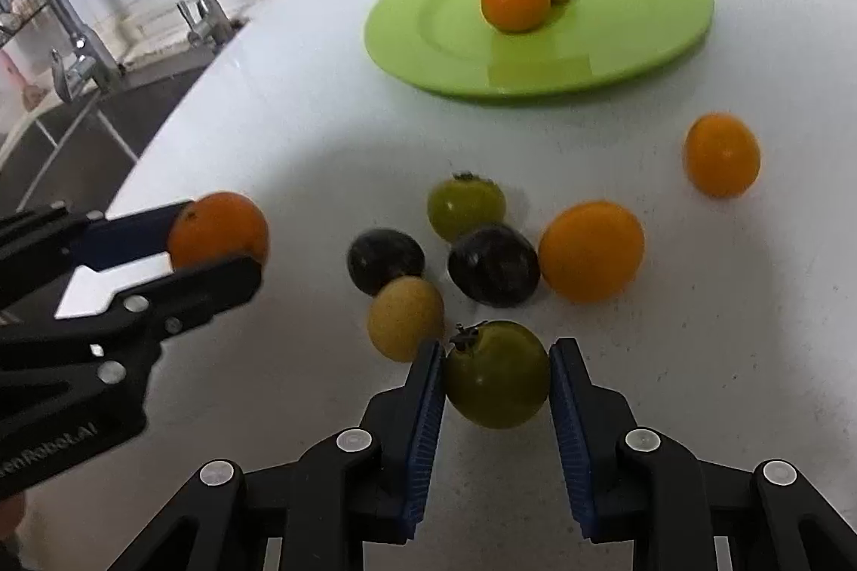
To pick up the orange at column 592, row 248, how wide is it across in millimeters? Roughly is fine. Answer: In reality, the orange at column 592, row 248 is 34 millimetres wide.
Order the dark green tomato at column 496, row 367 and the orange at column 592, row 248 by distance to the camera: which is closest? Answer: Weighing the dark green tomato at column 496, row 367 against the orange at column 592, row 248 for camera distance, the nearer is the dark green tomato.
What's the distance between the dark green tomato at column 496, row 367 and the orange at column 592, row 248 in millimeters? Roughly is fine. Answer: Measured point to point, the dark green tomato at column 496, row 367 and the orange at column 592, row 248 are 52 millimetres apart.
